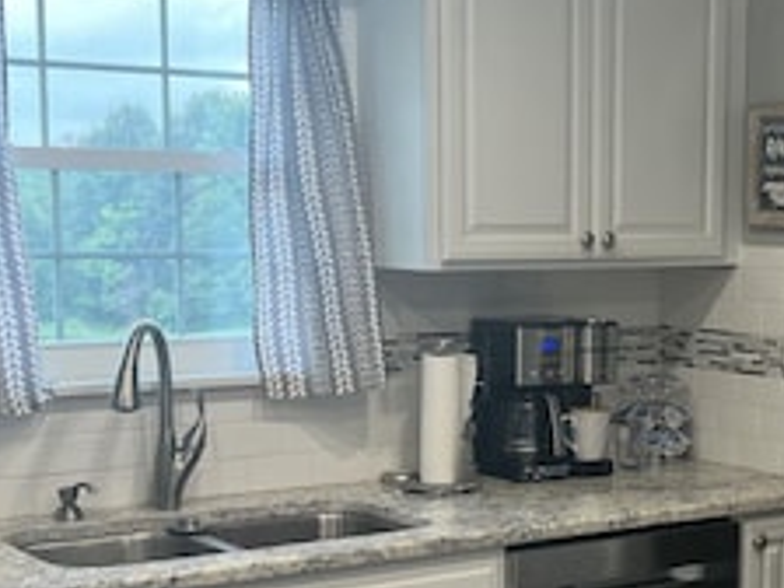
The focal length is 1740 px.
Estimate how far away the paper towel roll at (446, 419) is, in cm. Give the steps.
Edges: (447, 351), (445, 489)
Real size ≈ 30.6 cm
Apparent size = sqrt((447 - 445)^2 + (489 - 351)^2) = 138 px
Distance = focal length * real size / apparent size = 1740 * 30.6 / 138 = 385.8 cm
